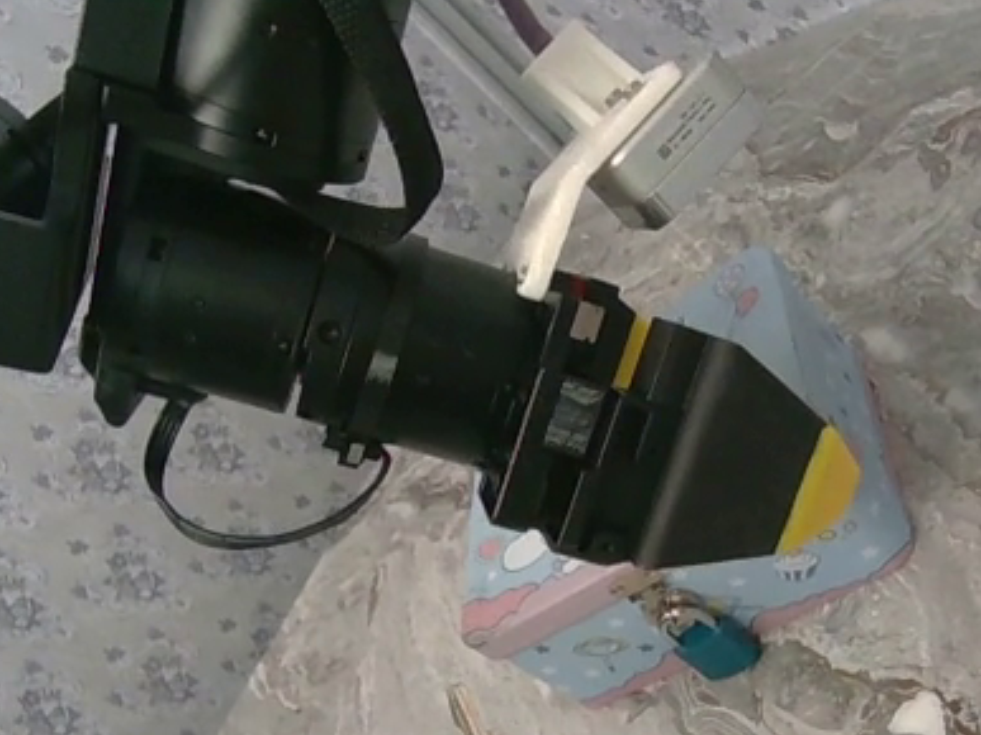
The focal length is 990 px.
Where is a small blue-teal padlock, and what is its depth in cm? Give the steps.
Location: (711, 642)
Opposite edges: (660, 615), (751, 666)
Size in pixels = √((751 - 660)² + (666 - 615)²) = 104 px
Actual size ≈ 4.3 cm
Depth = focal length × actual size / size in pixels = 990 × 4.3 / 104 = 40.9 cm
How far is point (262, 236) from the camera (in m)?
0.246
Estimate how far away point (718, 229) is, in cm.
59.3
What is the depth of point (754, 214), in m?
0.573
